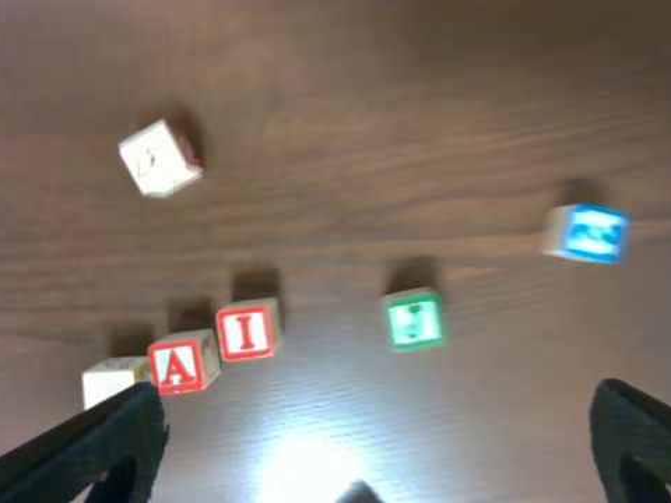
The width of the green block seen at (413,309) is 3.2 centimeters.
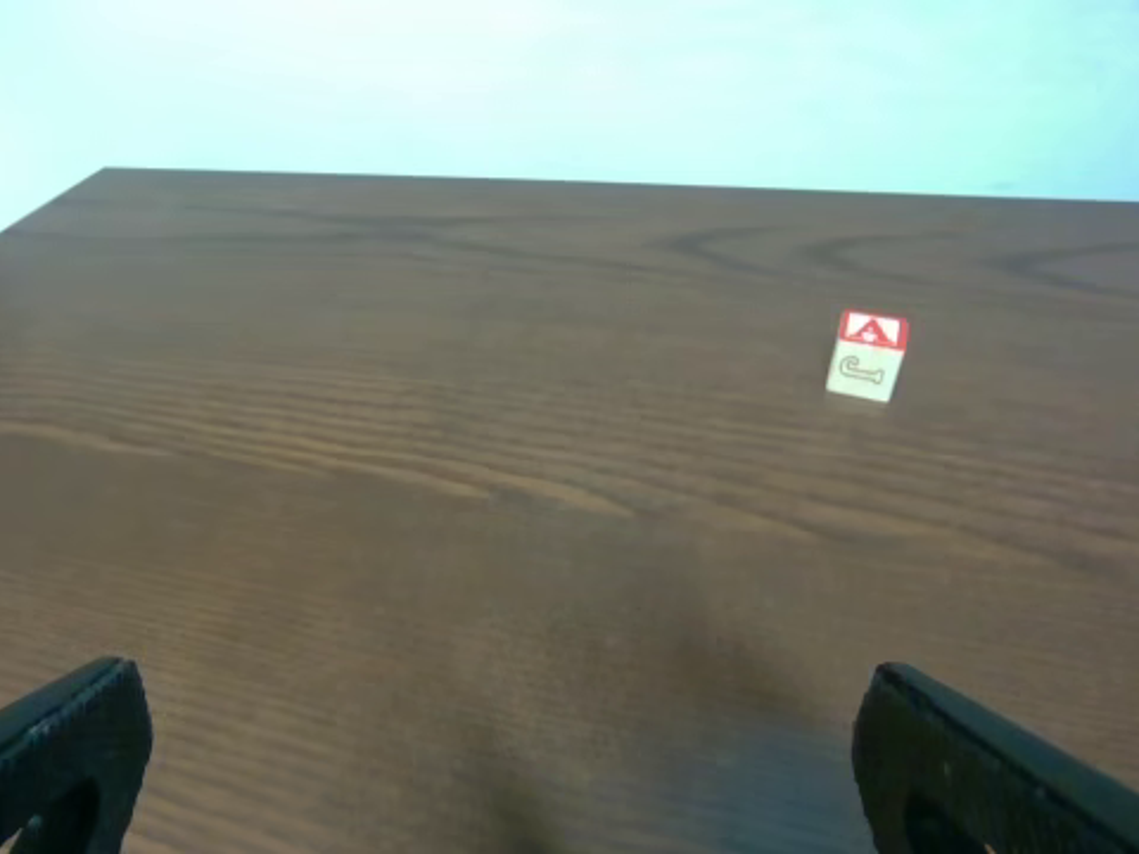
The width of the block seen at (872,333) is 2.9 centimeters.
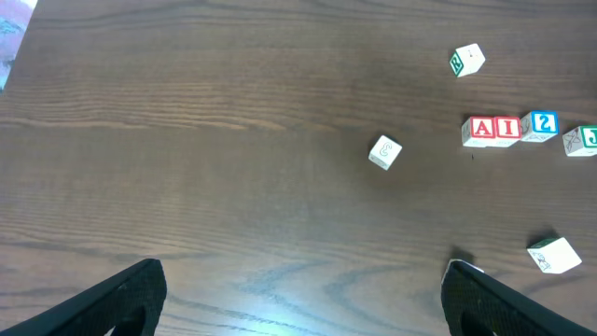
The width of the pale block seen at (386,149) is 3.1 centimeters.
